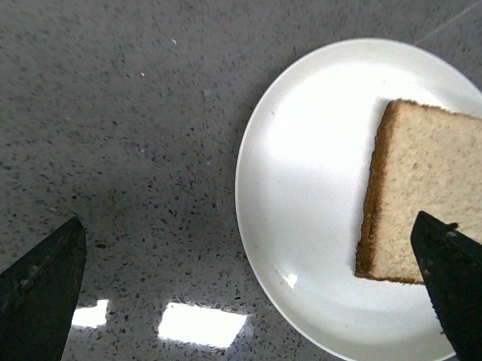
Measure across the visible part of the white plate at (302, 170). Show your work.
Physical size ≈ 18.4 cm
Edge pixels: (326, 349), (390, 41)
Size in pixels = √((390 − 326)² + (349 − 41)²) = 315 px
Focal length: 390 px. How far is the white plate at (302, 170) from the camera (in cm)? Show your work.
Distance = focal length × physical size / size in pixels = 390 × 18.4 / 315 = 22.8 cm
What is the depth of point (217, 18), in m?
0.240
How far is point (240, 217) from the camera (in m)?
0.205
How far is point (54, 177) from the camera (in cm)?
20.3
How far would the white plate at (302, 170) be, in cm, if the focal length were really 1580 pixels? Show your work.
Distance = focal length × physical size / size in pixels = 1580 × 18.4 / 315 = 92.3 cm
